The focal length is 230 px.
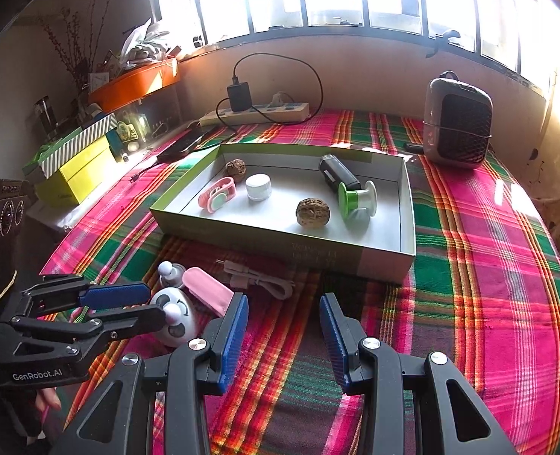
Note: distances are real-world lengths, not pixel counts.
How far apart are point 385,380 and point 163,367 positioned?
3.00 inches

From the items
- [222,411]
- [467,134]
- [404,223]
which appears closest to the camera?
[222,411]

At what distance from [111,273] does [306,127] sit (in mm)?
395

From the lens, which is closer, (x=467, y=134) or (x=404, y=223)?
(x=404, y=223)

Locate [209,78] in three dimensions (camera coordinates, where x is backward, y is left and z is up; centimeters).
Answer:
(-53.0, 19.6, 41.9)

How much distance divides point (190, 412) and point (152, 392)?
0.095 ft

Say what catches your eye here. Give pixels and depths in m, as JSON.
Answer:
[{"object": "small heater", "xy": [458, 118], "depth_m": 0.217}, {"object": "power strip", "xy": [253, 115], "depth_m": 0.456}]

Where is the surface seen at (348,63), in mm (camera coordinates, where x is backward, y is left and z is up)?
(-415, -154, 379)

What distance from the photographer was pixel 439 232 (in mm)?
188

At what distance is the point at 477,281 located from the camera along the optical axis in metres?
0.14

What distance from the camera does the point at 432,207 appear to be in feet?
0.71

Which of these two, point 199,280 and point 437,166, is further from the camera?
point 437,166

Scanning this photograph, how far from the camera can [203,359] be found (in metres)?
0.07

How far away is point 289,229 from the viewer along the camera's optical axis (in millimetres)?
213

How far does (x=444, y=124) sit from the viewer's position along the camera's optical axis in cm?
23.1

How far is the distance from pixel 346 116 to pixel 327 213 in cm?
35.8

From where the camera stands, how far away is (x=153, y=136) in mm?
527

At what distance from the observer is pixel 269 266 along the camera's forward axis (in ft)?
0.61
